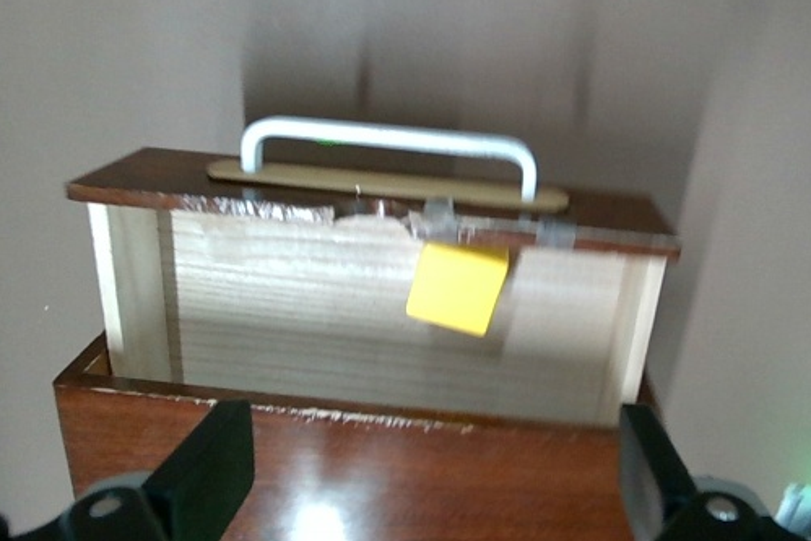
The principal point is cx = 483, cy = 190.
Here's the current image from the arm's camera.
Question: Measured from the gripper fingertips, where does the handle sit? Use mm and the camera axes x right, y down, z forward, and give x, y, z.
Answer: (-50, -90, 183)

